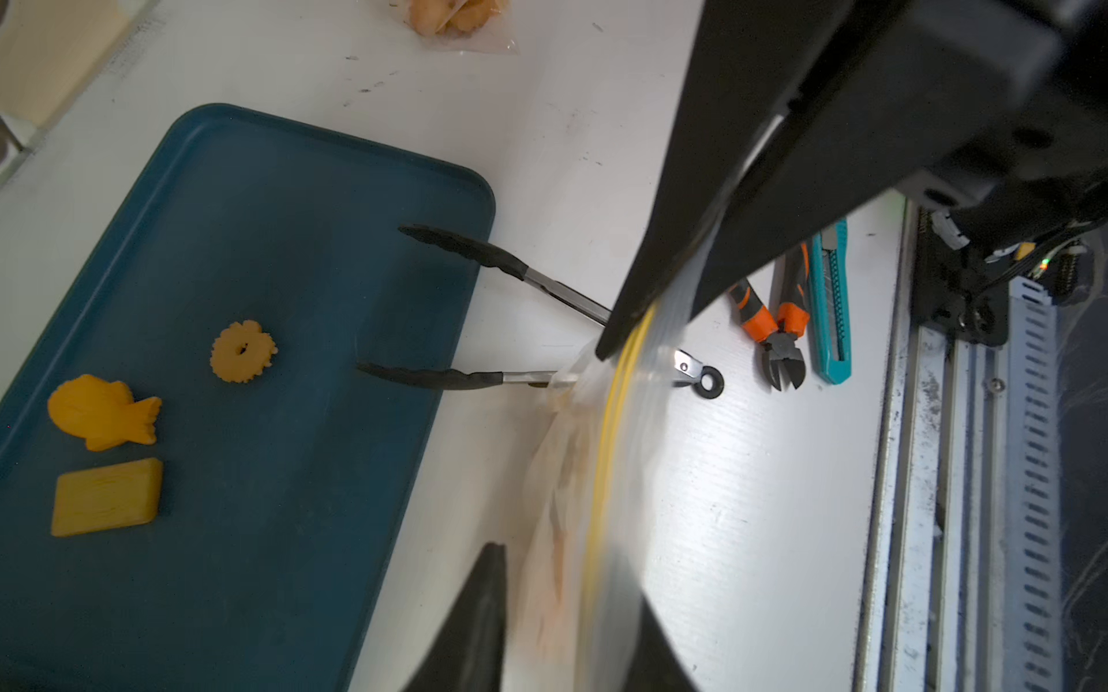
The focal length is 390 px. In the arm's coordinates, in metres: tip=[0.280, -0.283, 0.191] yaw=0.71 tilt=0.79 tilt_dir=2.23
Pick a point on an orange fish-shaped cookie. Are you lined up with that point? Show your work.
Orange fish-shaped cookie: at (94, 409)
Spot straight below the gripper: (540, 512)
Gap right in the picture ≈ -0.285 m
Gap up in the picture ≈ 0.060 m
Picture right, in the arm's axes = (cos(yaw), sin(yaw)) = (cos(0.71), sin(0.71)) = (0.758, 0.652)
Picture up, in the arm's axes = (-sin(yaw), cos(yaw)) = (-0.652, 0.758)
Move = gap right · picture right + gap up · picture up = -0.285 · (0.758, 0.652) + 0.060 · (-0.652, 0.758) = (-0.255, -0.140) m
New position = tip + move = (0.280, -0.283) + (-0.255, -0.140) = (0.025, -0.423) m
Distance to move = √((-0.255)² + (-0.140)²) = 0.291 m
Lined up (within 0.02 m)? 0.291 ≥ 0.02, so no
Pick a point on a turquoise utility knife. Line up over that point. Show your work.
Turquoise utility knife: at (825, 294)
Spot straight below the gripper: (540, 512)
Gap right in the picture ≈ 0.225 m
Gap up in the picture ≈ 0.150 m
Picture right, in the arm's axes = (cos(yaw), sin(yaw)) = (cos(0.71), sin(0.71)) = (0.758, 0.652)
Picture up, in the arm's axes = (-sin(yaw), cos(yaw)) = (-0.652, 0.758)
Move = gap right · picture right + gap up · picture up = 0.225 · (0.758, 0.652) + 0.150 · (-0.652, 0.758) = (0.073, 0.260) m
New position = tip + move = (0.280, -0.283) + (0.073, 0.260) = (0.353, -0.023) m
Distance to move = √(0.073² + 0.260²) = 0.270 m
Already lined up (within 0.02 m)? 0.270 ≥ 0.02, so no
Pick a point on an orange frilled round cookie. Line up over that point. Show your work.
Orange frilled round cookie: at (244, 349)
Spot straight below the gripper: (540, 512)
Gap right in the picture ≈ -0.210 m
Gap up in the picture ≈ 0.102 m
Picture right, in the arm's axes = (cos(yaw), sin(yaw)) = (cos(0.71), sin(0.71)) = (0.758, 0.652)
Picture up, in the arm's axes = (-sin(yaw), cos(yaw)) = (-0.652, 0.758)
Move = gap right · picture right + gap up · picture up = -0.210 · (0.758, 0.652) + 0.102 · (-0.652, 0.758) = (-0.226, -0.060) m
New position = tip + move = (0.280, -0.283) + (-0.226, -0.060) = (0.054, -0.343) m
Distance to move = √((-0.226)² + (-0.060)²) = 0.234 m
Already lined up (within 0.02 m)? 0.234 ≥ 0.02, so no
